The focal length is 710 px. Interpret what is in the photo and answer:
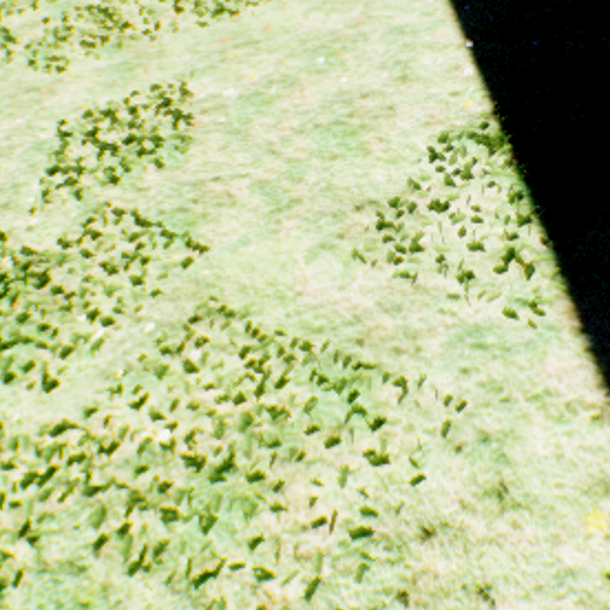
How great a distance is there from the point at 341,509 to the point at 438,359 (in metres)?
0.96

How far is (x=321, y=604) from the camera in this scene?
3.71 metres

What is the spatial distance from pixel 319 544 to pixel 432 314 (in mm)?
1425

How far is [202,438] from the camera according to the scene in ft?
15.2

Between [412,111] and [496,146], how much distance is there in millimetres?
1048

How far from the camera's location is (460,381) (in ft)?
13.5

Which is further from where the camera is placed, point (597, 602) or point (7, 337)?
point (7, 337)

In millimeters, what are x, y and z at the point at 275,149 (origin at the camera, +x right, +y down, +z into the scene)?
(-260, -1394, 6312)

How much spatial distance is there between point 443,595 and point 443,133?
3289 millimetres

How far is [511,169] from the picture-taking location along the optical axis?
196 inches

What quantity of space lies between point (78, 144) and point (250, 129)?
6.82ft

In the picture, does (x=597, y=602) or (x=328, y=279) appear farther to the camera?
(x=328, y=279)

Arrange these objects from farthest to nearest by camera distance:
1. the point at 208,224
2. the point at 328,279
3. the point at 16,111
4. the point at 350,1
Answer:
the point at 16,111, the point at 350,1, the point at 208,224, the point at 328,279

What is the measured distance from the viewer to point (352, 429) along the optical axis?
4153 millimetres

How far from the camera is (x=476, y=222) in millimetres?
4780

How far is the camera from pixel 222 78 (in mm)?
7559

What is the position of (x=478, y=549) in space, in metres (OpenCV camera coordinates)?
(0.84, 1.12, 3.53)

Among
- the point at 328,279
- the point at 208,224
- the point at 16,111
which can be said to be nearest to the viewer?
the point at 328,279

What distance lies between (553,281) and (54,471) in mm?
3243

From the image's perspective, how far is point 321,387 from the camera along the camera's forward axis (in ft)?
14.5

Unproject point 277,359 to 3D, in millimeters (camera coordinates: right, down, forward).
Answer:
(-146, 314, 4767)

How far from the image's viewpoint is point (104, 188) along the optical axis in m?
6.92

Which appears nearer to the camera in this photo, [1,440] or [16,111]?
[1,440]
